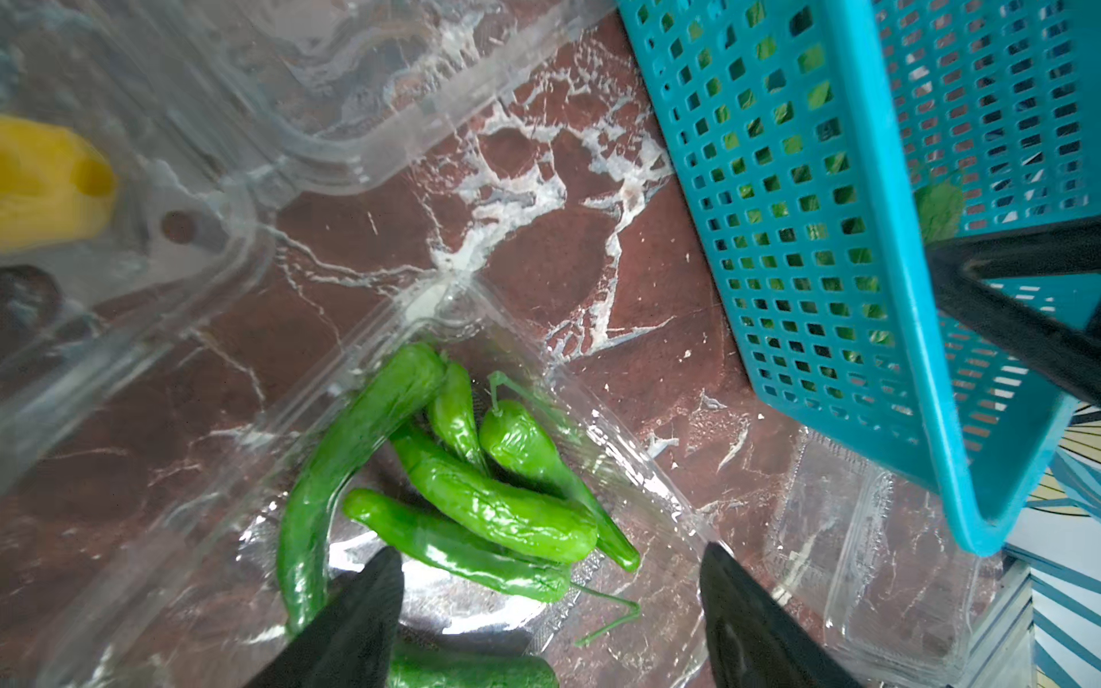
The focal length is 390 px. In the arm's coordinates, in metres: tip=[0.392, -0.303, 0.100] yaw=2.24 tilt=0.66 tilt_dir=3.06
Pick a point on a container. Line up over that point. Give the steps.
Container: at (178, 620)
Where the gripper would land: (487, 493)
Error right in the image ≈ -0.094 m
Error up in the image ≈ -0.034 m
Image right, in the arm's axes = (cos(yaw), sin(yaw)) = (cos(2.24), sin(2.24)) = (-0.620, 0.784)
Image up, in the arm's axes = (-sin(yaw), cos(yaw)) = (-0.784, -0.620)
Move = error right × image right + error up × image up = -0.094 × (-0.620, 0.784) + (-0.034) × (-0.784, -0.620) = (0.085, -0.053) m
New position = tip + move = (0.392, -0.303) + (0.085, -0.053) = (0.477, -0.356) m
Distance to move = √(0.085² + (-0.053)²) = 0.100 m
Lined up before the move (within 0.02 m)? 0.100 ≥ 0.02, so no
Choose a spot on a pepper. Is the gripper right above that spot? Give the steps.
Pepper: at (403, 385)
Where the gripper would land: (487, 493)
Error right in the image ≈ -0.028 m
Error up in the image ≈ 0.037 m
Image right, in the arm's axes = (cos(yaw), sin(yaw)) = (cos(2.24), sin(2.24)) = (-0.620, 0.784)
Image up, in the arm's axes = (-sin(yaw), cos(yaw)) = (-0.784, -0.620)
Move = error right × image right + error up × image up = -0.028 × (-0.620, 0.784) + 0.037 × (-0.784, -0.620) = (-0.012, -0.045) m
New position = tip + move = (0.392, -0.303) + (-0.012, -0.045) = (0.380, -0.348) m
Distance to move = √((-0.012)² + (-0.045)²) = 0.047 m
Lined up (within 0.02 m)? 0.047 ≥ 0.02, so no
